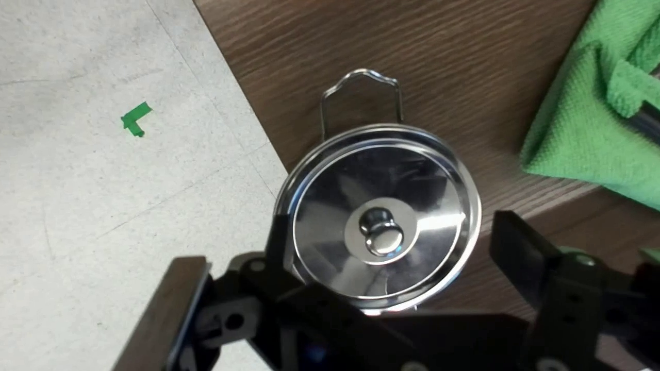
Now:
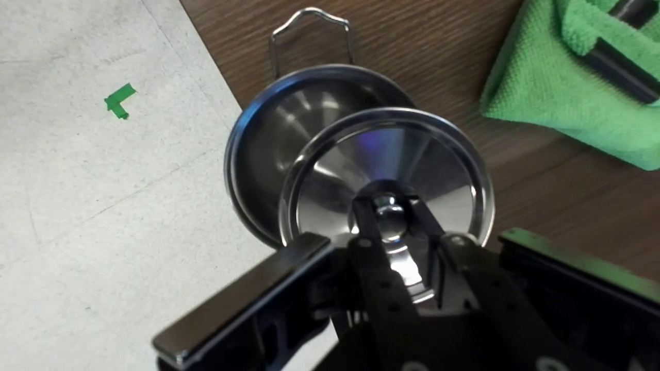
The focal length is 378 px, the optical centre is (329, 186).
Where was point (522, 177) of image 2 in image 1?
[557, 226]
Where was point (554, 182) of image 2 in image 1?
[590, 230]
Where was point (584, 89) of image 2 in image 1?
[628, 149]
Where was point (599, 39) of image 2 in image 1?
[644, 102]
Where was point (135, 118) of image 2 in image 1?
[151, 136]
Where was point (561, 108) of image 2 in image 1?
[604, 167]
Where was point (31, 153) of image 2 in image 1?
[48, 170]
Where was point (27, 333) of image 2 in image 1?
[39, 347]
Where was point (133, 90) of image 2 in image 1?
[149, 109]
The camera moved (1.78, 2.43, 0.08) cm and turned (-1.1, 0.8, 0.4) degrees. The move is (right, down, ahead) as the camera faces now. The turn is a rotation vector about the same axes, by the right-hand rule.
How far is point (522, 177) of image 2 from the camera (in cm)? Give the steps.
Same point in image 1: (557, 226)
Lens distortion: small
With the camera's turn undone = (557, 226) rotated by (1.1, -0.8, -0.4) degrees = (550, 217)
Disparity in y = 217 − 177 = 40 px
Pixels from centre = 217 − 186 = 31 px
Depth = (focal length × move down − pixels from centre × move ahead) ÷ disparity = (378 × 2.43 − 31 × 0.08) ÷ 40 = (918.54 − 2.48) ÷ 40 = 916.06 ÷ 40 = 22.9 cm
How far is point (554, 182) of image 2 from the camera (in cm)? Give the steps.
Same point in image 1: (590, 230)
Lens distortion: small
With the camera's turn undone = (590, 230) rotated by (1.1, -0.8, -0.4) degrees = (582, 220)
Disparity in y = 220 − 182 = 38 px
Pixels from centre = 220 − 186 = 34 px
Depth = (focal length × move down − pixels from centre × move ahead) ÷ disparity = (378 × 2.43 − 34 × 0.08) ÷ 38 = (918.54 − 2.72) ÷ 38 = 915.82 ÷ 38 = 24.1 cm
